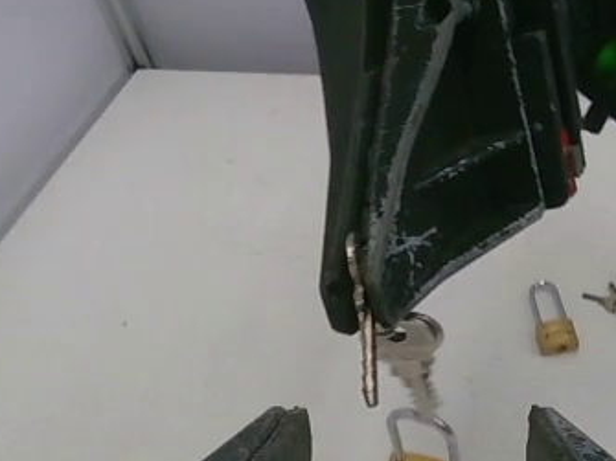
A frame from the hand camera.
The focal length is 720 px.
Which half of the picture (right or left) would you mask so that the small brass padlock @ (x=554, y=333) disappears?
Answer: right
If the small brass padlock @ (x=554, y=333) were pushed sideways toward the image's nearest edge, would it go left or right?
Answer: right
